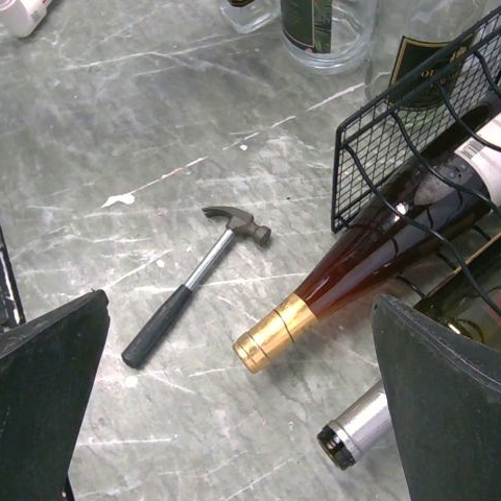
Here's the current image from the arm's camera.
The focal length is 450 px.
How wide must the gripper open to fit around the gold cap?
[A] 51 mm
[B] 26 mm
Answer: [B] 26 mm
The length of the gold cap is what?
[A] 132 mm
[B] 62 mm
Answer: [B] 62 mm
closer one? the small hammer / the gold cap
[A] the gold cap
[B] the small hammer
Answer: [A] the gold cap
